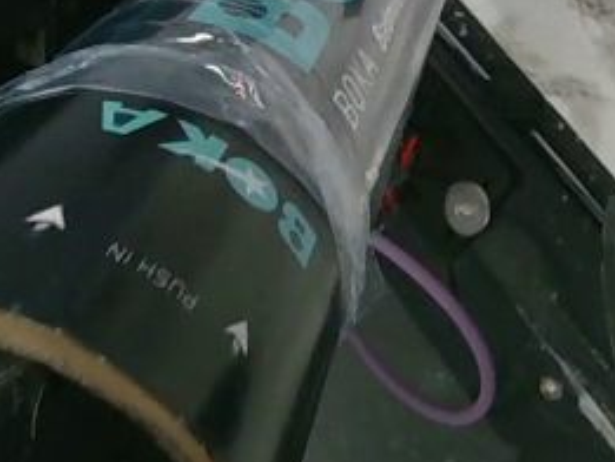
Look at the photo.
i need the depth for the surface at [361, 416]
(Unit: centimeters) About 57 centimeters.
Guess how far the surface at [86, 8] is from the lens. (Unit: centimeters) The depth is 24 centimeters.
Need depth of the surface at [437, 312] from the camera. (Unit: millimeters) The camera is 517 millimeters from the surface at [437, 312].
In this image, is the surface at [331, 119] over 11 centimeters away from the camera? Yep.
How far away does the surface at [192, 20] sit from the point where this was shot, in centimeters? It's roughly 16 centimeters from the lens.
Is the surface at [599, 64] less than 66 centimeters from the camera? Yep.
